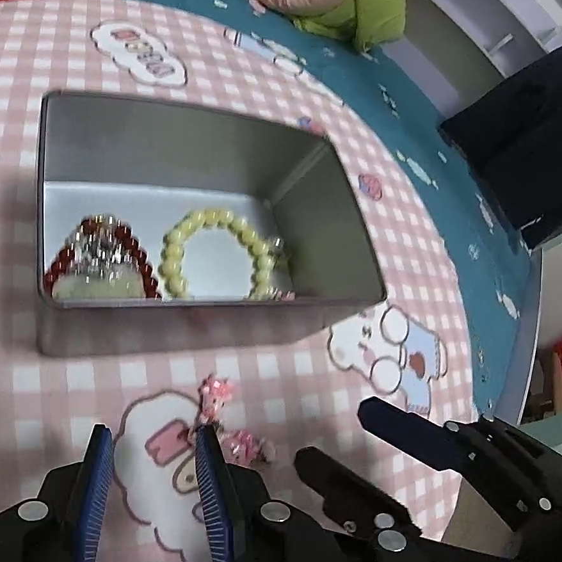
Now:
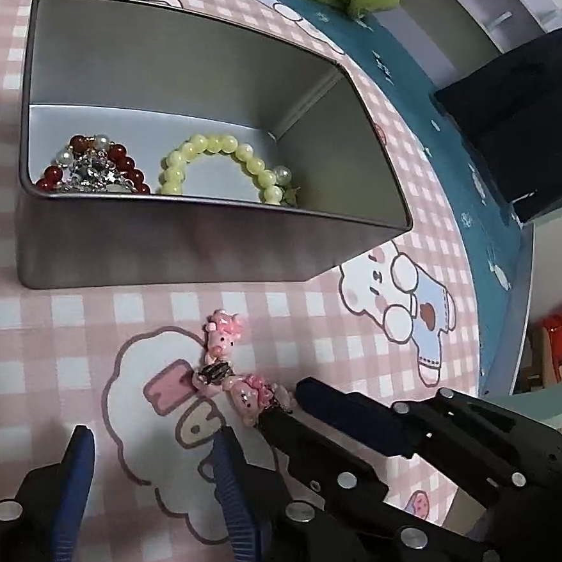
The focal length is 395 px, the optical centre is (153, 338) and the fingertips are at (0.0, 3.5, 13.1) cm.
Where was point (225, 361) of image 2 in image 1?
[217, 420]
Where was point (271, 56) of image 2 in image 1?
[262, 135]
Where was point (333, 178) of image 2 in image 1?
[320, 247]
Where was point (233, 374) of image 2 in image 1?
[224, 430]
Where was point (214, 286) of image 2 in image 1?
[209, 352]
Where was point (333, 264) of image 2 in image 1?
[322, 324]
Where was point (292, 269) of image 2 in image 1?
[283, 333]
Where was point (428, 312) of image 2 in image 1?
[418, 361]
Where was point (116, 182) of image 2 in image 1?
[122, 261]
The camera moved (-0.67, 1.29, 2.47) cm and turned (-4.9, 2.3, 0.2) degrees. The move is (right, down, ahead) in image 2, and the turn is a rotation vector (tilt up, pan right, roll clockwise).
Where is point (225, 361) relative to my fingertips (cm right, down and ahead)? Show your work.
Match in image 1: (217, 420)
Lens distortion: small
Without the rotation = (217, 420) rotated by (4.9, -2.3, -0.2) degrees = (200, 385)
Disparity in x = 200 - 225 = -25 px
Pixels from centre = 200 - 153 = 47 px
Depth = (focal length × move right - pixels from centre × move ahead) / disparity = (395 × (-0.67) - 47 × 2.47) / (-25) = (-264.65 - 116.09) / (-25) = -380.74 / (-25) = 15.2 cm
Right of the camera = (x - centre x) × depth / focal length = (225 - 153) × 15.2 / 395 = 2.8 cm
Down from the camera = (y - centre y) × depth / focal length = (361 - 338) × 15.2 / 395 = 0.9 cm
From the fingertips = (right, down, depth) - fingertips = (2.8, 0.9, 15.2) - (0.0, 3.5, 13.1) = (2.8, -2.6, 2.1) cm
Would closing now pinch that exact spot? no
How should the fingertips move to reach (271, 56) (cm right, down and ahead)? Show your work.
Match in image 1: (262, 135)
Lens distortion: too large to triangulate
Depth by eye ≈ 13.7 cm
Right of the camera ≈ 5.3 cm
Down from the camera ≈ -12.6 cm
From the fingertips = (right, down, depth) - fingertips = (5.3, -12.6, 13.7) - (0.0, 3.5, 13.1) = (5.3, -16.1, 0.6) cm
Would closing now pinch that exact spot? no
